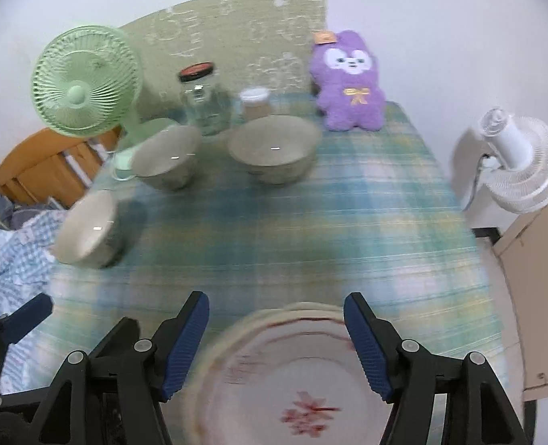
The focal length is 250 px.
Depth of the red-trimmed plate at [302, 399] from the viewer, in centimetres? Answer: 17 cm
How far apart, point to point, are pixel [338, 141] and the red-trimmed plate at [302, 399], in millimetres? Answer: 393 mm
